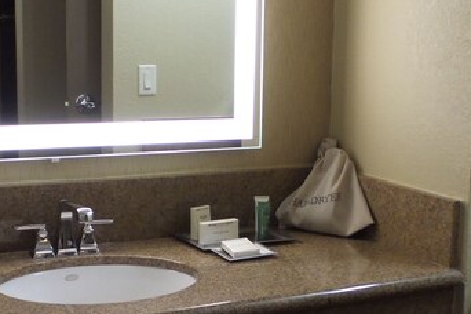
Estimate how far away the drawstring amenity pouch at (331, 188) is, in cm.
214.5
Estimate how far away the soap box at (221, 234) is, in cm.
200.0
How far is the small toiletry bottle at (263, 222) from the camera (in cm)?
207.2
